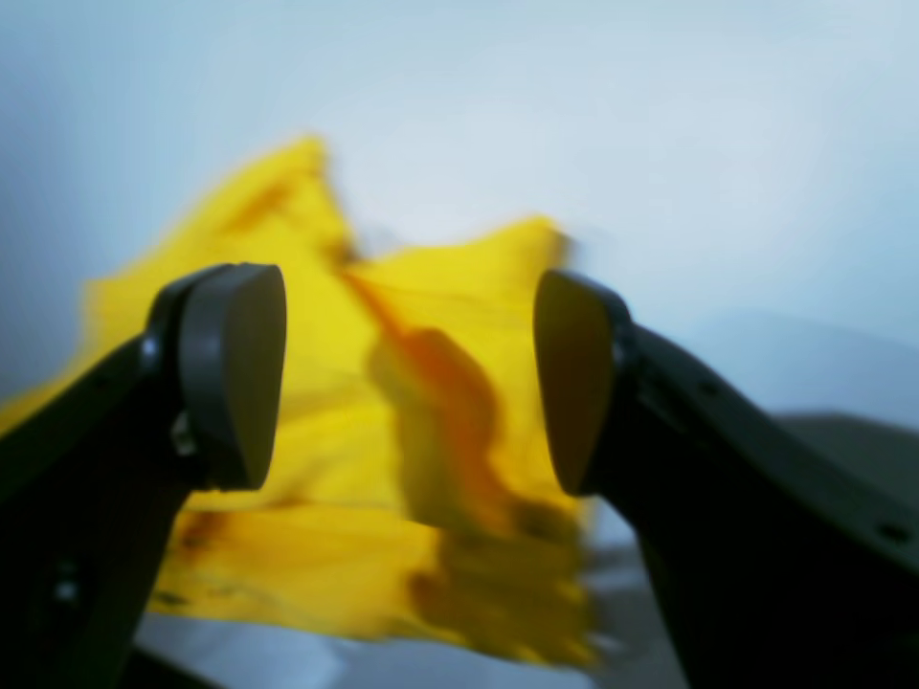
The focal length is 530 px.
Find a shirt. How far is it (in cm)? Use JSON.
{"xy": [328, 536], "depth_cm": 23.2}
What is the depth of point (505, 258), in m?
0.168
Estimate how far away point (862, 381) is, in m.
0.125
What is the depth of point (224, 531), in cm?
27.1
